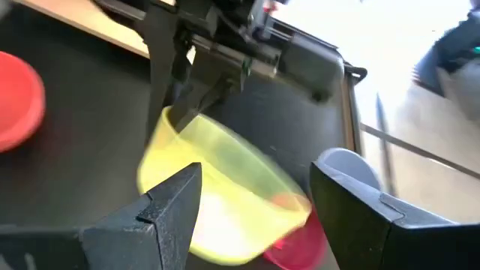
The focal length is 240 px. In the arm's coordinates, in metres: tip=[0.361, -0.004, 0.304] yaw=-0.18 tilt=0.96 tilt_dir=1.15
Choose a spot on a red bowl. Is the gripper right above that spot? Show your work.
Red bowl: pixel (22, 94)
Where the gripper would land: (178, 251)
Gap right in the picture ≈ -0.251 m
Gap up in the picture ≈ 0.188 m
Picture right, in the arm's axes = (cos(yaw), sin(yaw)) = (cos(-0.18), sin(-0.18)) = (0.984, -0.179)
Picture up, in the arm's axes = (-sin(yaw), cos(yaw)) = (0.179, 0.984)
Move = gap right × picture right + gap up × picture up = -0.251 × (0.984, -0.179) + 0.188 × (0.179, 0.984) = (-0.213, 0.230) m
Goal = tip + move = (0.361, -0.004) + (-0.213, 0.230) = (0.148, 0.226) m
Length of the move = √((-0.213)² + 0.230²) = 0.313 m
Lined up (within 0.02 m)? 0.313 ≥ 0.02, so no
